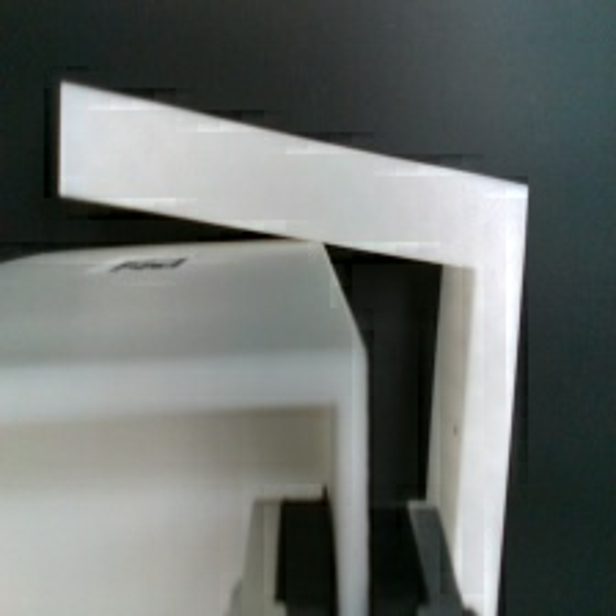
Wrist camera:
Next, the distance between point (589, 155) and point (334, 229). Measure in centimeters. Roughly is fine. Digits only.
13
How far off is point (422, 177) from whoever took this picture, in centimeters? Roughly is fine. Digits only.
16
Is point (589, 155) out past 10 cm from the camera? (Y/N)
Y
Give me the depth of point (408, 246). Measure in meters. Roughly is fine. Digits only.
0.16
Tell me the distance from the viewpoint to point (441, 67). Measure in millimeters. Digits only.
192
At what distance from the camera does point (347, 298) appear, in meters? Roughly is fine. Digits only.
0.19
